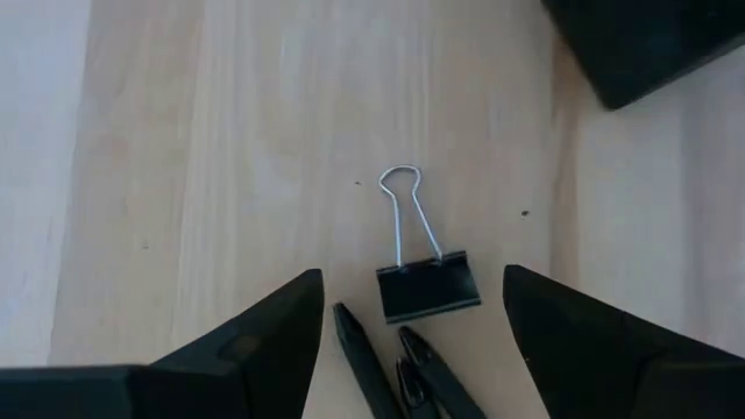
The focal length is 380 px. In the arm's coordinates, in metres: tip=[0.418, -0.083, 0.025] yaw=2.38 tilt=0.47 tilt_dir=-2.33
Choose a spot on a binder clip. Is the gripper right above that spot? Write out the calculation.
Binder clip: at (426, 282)
Spot straight below the gripper: (403, 274)
Offset right in the picture ~ 0.008 m
Offset up in the picture ~ -0.003 m
Picture right, in the arm's axes = (cos(yaw), sin(yaw)) = (cos(2.38), sin(2.38)) = (-0.724, 0.690)
Picture up, in the arm's axes = (-sin(yaw), cos(yaw)) = (-0.690, -0.724)
Move = offset right * picture right + offset up * picture up = 0.008 * (-0.724, 0.690) + (-0.003) * (-0.690, -0.724) = (-0.004, 0.008) m
New position = tip + move = (0.418, -0.083) + (-0.004, 0.008) = (0.414, -0.075) m
Distance to move = sqrt((-0.004)**2 + 0.008**2) = 0.009 m
Lined up (within 0.02 m)? 0.009 < 0.02, so yes
